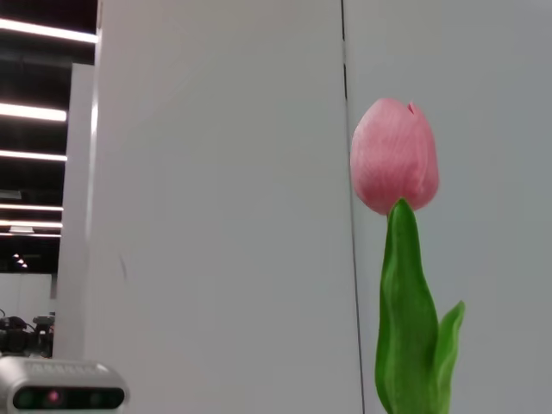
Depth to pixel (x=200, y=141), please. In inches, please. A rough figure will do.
Approx. 29in.
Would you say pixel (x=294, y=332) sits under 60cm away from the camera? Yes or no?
No.
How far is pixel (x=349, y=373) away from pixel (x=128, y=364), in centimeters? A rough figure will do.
Approx. 33cm.
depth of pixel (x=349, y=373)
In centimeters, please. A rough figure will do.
Approx. 81cm.
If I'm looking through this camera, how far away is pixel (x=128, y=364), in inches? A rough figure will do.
Approx. 26in.
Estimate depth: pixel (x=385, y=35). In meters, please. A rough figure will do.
Approx. 0.82m.
